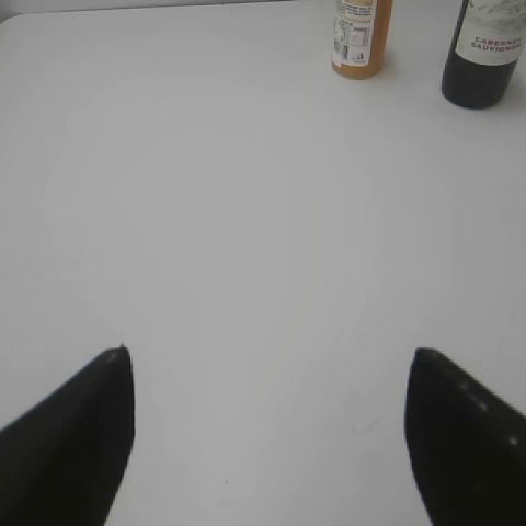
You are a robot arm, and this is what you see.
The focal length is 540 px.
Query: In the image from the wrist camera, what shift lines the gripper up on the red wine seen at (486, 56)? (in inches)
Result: right: 7.0 in / up: 2.4 in
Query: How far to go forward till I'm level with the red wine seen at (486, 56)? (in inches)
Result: roughly 14.0 in
